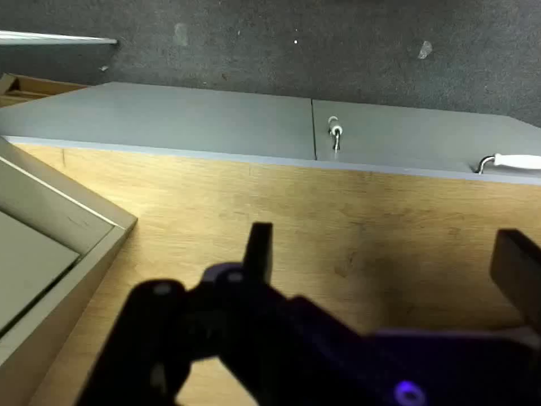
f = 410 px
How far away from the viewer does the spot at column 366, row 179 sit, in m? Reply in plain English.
Measured from the camera, the spot at column 366, row 179 is 0.466 meters away.
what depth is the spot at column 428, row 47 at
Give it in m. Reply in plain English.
From the viewpoint of this photo, the spot at column 428, row 47 is 1.095 meters away.
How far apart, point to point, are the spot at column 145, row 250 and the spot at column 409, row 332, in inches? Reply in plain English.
The direct distance between the spot at column 145, row 250 and the spot at column 409, row 332 works out to 14.1 inches.
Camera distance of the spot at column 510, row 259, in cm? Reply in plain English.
Looking through the camera, the spot at column 510, row 259 is about 14.1 centimeters away.
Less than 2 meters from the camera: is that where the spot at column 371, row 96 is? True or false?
True.
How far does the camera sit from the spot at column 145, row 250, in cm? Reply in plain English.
The camera sees the spot at column 145, row 250 at a depth of 51.5 centimeters.
